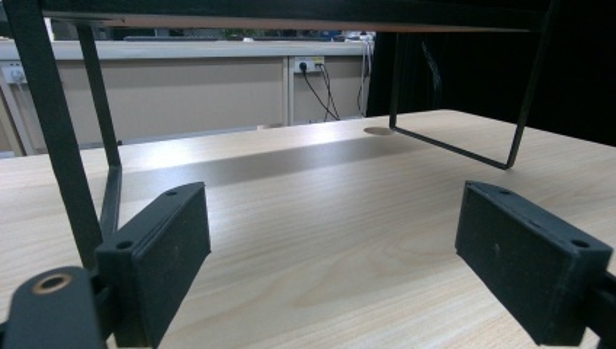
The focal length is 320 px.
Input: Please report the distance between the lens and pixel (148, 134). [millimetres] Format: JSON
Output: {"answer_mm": 1299}
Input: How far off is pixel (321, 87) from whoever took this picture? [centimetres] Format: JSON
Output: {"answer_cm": 153.1}
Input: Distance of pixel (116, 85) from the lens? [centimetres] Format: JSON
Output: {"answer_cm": 118.2}
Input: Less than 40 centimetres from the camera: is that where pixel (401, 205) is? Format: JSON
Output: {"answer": true}
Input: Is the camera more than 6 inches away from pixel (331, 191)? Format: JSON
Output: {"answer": true}
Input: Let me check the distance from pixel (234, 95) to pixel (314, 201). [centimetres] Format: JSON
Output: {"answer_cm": 120.9}
